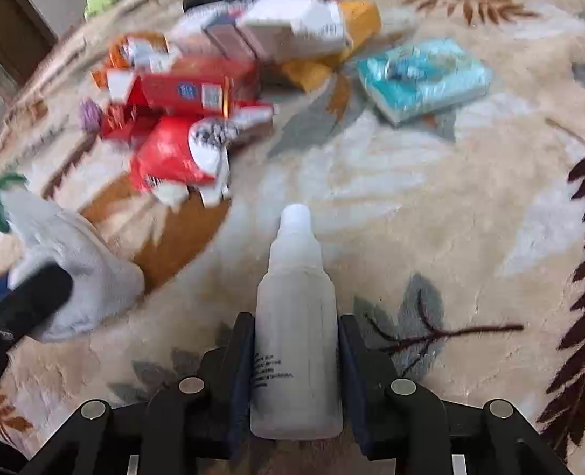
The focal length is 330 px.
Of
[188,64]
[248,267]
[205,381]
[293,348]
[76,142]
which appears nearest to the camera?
[205,381]

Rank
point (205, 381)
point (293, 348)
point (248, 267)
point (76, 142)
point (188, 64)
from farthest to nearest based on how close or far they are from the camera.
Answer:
point (76, 142) → point (188, 64) → point (248, 267) → point (293, 348) → point (205, 381)

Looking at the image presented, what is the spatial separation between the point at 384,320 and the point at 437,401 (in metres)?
0.059

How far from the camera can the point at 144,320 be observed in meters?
0.155

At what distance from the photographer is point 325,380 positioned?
0.097 m

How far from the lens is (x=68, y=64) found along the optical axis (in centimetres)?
42.5

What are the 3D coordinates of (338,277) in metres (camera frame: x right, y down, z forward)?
(0.020, 0.018, 0.144)

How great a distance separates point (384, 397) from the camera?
75 mm

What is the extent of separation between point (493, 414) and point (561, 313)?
0.259ft

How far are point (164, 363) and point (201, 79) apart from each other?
5.85 inches

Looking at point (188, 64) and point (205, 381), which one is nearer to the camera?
point (205, 381)

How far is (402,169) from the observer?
0.165 metres

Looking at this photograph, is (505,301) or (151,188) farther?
(151,188)

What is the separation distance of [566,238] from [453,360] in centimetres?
8.5

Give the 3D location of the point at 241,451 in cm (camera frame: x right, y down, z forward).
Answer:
(-2.1, 9.0, 11.7)

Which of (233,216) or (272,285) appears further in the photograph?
(233,216)

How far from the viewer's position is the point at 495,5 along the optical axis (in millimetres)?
228

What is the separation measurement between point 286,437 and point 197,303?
8.0cm

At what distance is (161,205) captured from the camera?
19.2cm

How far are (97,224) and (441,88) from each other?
9.24 inches

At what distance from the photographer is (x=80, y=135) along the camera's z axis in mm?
271

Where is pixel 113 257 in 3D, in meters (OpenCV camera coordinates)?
(-0.078, 0.009, 0.130)

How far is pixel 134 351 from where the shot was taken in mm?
147
